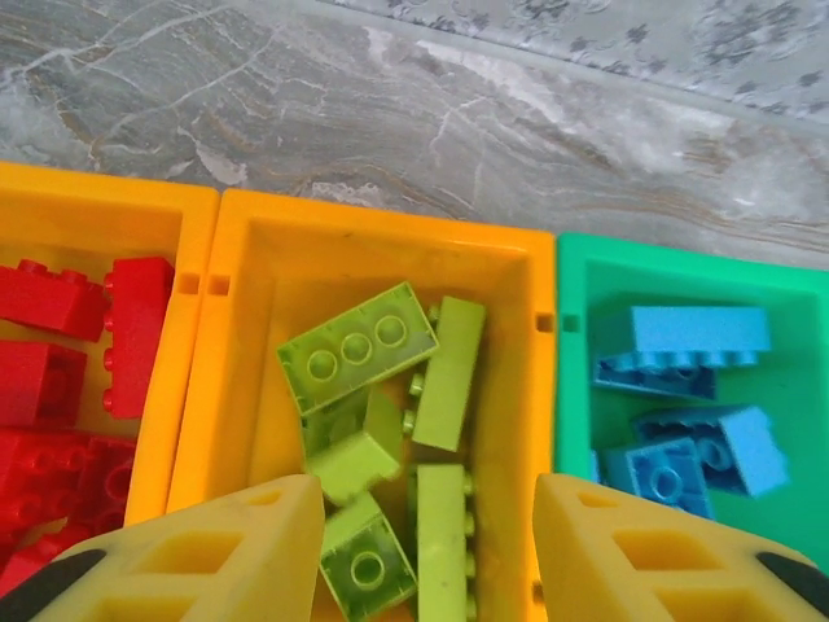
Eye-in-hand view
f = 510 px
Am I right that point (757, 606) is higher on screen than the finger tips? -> no
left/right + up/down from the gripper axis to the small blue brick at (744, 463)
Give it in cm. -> right: 12.2 cm, down: 6.4 cm
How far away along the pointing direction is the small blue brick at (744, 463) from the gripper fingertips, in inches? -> 3.2 in
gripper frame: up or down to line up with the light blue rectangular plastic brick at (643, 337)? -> down
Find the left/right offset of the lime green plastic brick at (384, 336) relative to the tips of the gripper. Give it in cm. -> left: 1.8 cm
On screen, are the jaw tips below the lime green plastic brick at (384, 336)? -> yes
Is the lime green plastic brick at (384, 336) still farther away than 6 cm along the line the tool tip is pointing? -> yes
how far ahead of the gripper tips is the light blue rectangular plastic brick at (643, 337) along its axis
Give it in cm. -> 11.4 cm
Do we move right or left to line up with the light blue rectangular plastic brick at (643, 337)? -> right
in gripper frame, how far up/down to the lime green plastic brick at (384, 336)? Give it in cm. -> down: 2.9 cm
